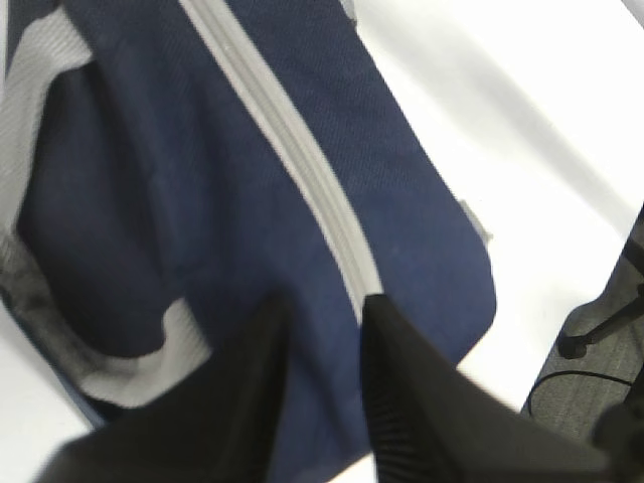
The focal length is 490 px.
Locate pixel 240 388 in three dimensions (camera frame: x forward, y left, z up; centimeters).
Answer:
(7.5, 1.2, -2.5)

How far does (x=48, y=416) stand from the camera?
0.962ft

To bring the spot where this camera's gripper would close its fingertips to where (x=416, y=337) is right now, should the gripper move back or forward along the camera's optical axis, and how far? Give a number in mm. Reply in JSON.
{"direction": "back", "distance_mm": 25}

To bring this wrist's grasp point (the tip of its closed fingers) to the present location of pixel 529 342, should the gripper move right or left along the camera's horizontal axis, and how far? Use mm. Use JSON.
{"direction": "right", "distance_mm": 187}

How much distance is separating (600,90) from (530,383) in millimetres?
363

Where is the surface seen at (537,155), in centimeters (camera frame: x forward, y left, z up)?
(51.8, -22.4, 7.2)

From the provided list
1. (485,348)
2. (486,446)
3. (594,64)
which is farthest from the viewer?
(594,64)

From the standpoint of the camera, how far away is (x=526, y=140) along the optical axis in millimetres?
517

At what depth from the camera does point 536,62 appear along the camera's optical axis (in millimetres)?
555

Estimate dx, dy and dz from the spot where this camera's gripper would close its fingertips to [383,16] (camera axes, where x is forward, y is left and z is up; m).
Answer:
(0.360, -0.057, 0.233)

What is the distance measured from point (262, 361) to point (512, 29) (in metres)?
0.569

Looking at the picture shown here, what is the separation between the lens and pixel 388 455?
89 mm

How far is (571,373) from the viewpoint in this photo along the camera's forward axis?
130.3 centimetres

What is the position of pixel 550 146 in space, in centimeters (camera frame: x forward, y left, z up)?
(52.9, -24.3, 8.3)

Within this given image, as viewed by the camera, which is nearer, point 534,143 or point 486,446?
point 486,446

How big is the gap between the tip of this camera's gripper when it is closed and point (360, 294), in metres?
0.017

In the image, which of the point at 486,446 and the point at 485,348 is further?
the point at 485,348

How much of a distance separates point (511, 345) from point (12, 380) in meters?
0.382

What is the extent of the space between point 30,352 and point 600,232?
52.5cm

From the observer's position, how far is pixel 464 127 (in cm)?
48.7

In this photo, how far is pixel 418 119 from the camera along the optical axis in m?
0.466

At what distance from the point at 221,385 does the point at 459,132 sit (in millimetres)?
449

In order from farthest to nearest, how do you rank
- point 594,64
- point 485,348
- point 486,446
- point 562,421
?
point 562,421 > point 594,64 > point 485,348 > point 486,446

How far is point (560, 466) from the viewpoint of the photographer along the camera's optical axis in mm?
55

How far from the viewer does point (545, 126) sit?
53.4cm

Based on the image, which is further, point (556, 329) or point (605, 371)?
point (605, 371)

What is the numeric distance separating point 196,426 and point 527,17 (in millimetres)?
621
